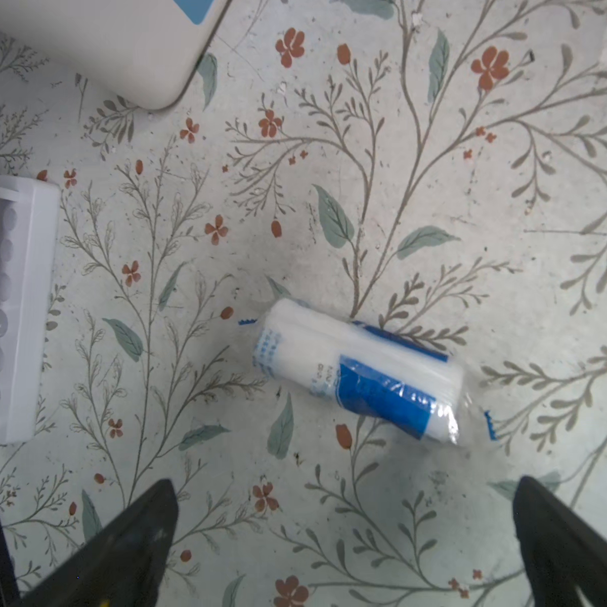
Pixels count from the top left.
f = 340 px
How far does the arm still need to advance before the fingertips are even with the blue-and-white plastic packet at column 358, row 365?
approx. 44 mm

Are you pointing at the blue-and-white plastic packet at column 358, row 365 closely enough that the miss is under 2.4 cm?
yes

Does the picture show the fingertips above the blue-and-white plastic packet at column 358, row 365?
no

